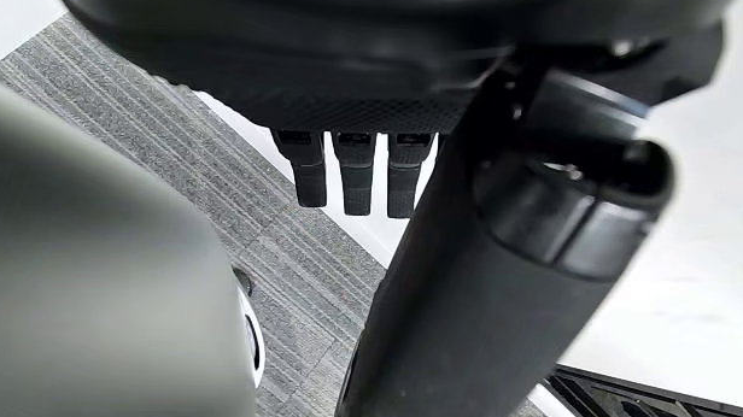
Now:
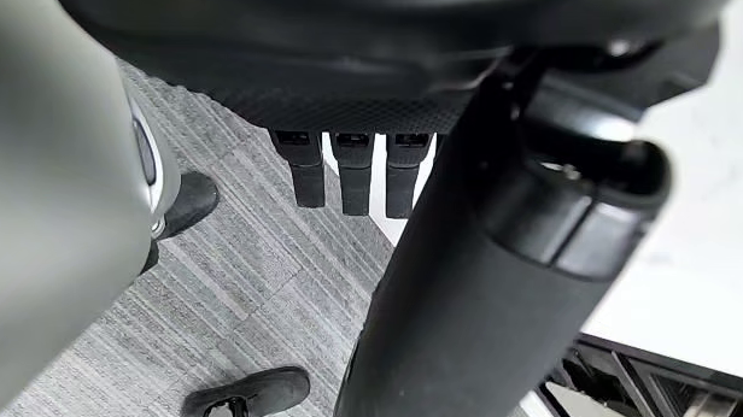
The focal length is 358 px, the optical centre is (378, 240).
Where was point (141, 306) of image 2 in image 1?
hidden
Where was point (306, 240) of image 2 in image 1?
[336, 310]
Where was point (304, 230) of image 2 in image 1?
[333, 301]
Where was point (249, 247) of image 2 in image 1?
[282, 327]
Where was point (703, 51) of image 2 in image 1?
on the gripper
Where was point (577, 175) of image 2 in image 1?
on the gripper
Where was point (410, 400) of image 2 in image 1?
on the gripper
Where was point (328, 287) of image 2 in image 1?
hidden
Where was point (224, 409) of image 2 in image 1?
out of view
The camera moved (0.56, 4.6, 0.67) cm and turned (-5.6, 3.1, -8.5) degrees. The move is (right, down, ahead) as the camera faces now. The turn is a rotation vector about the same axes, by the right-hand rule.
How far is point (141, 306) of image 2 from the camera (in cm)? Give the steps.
In image 1: hidden, so can't triangulate
Estimated depth ≈ 52.4 cm
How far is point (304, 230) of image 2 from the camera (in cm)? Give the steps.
In image 1: (333, 301)
Lens distortion: small
Corrected for the turn = (333, 301) rotated by (5.6, -3.1, 8.5) degrees = (308, 257)
Shift in y = 257 − 230 = 27 px
Pixels from centre = 257 − 240 = 17 px
Depth = (focal length × move down − pixels from centre × move ahead) / shift = (358 × 4.6 − 17 × 0.67) / 27 = (1646.8 − 11.39) / 27 = 1635.41 / 27 = 60.6 cm
